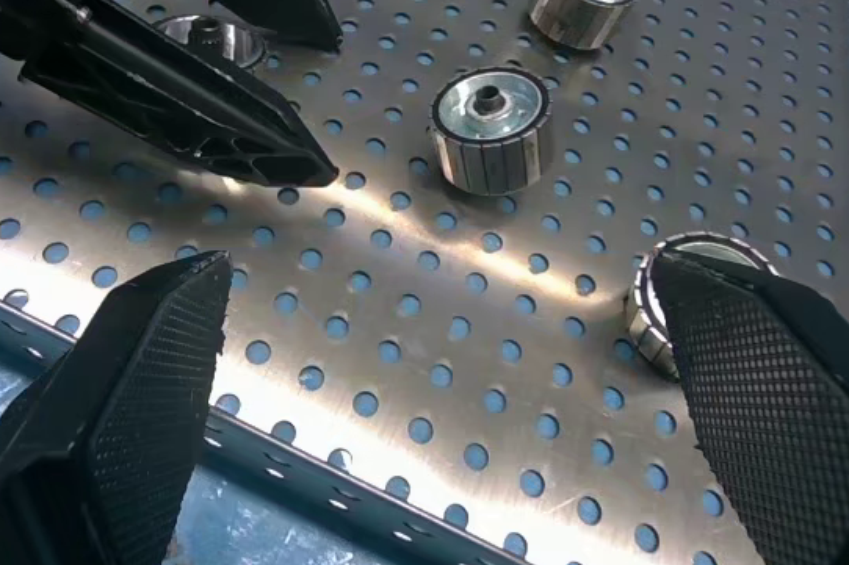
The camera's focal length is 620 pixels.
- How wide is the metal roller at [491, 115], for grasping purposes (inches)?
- 1.3 inches.
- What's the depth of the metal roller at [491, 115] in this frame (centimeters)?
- 18.6 centimeters.
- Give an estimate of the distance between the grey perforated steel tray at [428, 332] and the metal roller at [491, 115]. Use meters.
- 0.067 meters.
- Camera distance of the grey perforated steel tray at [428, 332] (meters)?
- 0.175 meters.
